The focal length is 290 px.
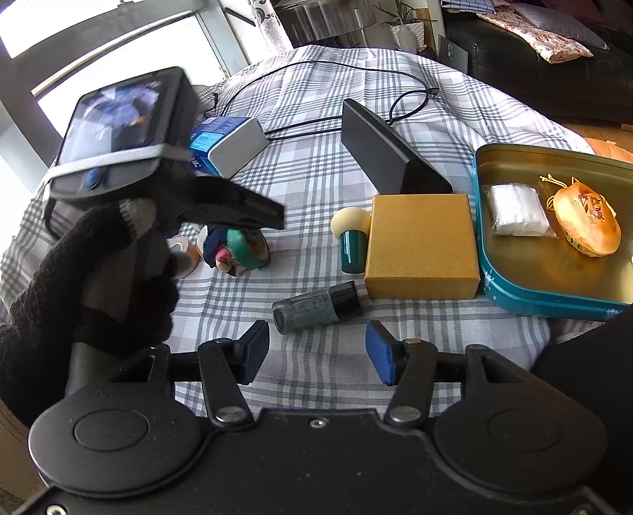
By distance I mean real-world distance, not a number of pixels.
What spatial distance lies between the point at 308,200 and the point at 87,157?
246 mm

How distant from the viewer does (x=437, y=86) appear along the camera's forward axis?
0.473m

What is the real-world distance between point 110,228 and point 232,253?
0.163 metres

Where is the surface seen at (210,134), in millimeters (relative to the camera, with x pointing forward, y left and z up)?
(414, 171, 194)

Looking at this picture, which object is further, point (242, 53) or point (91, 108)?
point (242, 53)

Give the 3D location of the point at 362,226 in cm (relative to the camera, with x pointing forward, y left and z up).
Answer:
(24.9, -3.6, 2.8)

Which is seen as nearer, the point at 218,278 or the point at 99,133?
the point at 99,133

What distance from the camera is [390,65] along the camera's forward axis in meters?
0.524

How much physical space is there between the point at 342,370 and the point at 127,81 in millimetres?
237

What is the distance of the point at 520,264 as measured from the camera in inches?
8.36

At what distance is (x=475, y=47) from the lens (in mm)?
688

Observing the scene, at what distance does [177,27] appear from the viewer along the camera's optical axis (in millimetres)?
872

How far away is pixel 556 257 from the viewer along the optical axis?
0.202m

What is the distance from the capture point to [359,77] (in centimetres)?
51.5

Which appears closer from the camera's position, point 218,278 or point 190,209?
point 190,209

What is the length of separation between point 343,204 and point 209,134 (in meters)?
0.262

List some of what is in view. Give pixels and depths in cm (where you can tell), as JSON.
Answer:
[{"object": "blue tissue pack", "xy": [227, 143], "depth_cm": 39.1}, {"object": "white soft packet", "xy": [514, 209], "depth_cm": 21.7}, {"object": "orange pouch", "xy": [585, 221]}, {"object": "dark glittery bottle", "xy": [316, 309], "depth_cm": 22.4}, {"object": "black cable", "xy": [330, 118]}, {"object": "black box", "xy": [391, 155], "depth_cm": 25.2}]

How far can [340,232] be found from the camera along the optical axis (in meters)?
0.257
